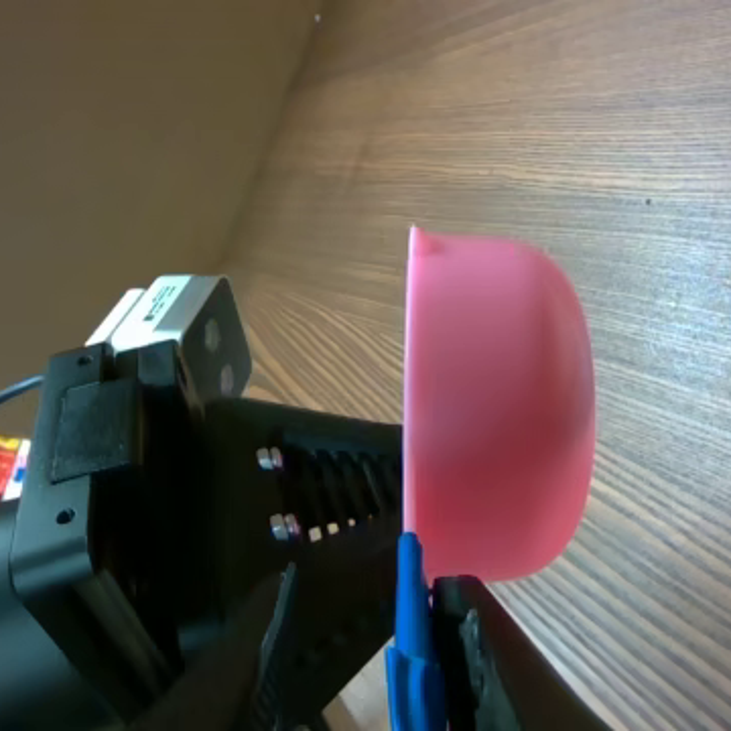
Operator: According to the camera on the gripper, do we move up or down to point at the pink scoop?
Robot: Up
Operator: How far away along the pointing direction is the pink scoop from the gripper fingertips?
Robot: 3.0 cm
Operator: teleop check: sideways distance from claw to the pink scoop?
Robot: 2.2 cm to the right
